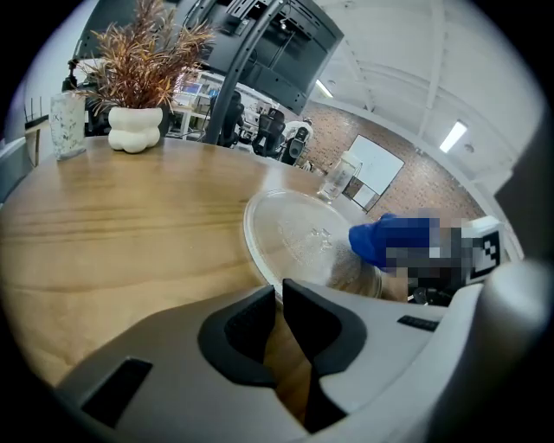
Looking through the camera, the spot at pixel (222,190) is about 0.19 meters away.
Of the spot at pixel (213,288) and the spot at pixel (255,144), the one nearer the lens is the spot at pixel (213,288).
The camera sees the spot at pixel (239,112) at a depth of 1.47 meters.
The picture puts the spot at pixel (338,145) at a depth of 3.40 meters.
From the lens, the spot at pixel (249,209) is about 0.18 meters away.
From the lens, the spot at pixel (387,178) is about 2.27 meters away.
